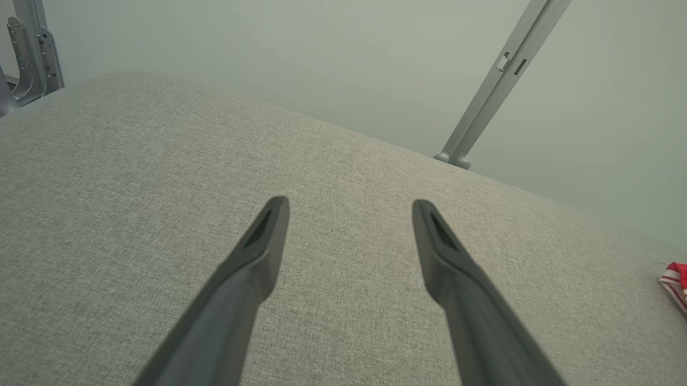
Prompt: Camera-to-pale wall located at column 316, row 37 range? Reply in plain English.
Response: Close to 578 mm.

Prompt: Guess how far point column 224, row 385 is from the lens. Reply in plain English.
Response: Approximately 62 mm.

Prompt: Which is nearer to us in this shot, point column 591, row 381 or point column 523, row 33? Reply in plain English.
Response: Point column 591, row 381.

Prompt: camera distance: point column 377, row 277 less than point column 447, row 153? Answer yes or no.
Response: Yes

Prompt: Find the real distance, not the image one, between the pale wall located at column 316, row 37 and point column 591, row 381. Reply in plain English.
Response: Around 610 mm.

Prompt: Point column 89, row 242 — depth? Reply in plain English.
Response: 198 mm or so.

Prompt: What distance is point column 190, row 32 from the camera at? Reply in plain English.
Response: I'd say 590 mm.

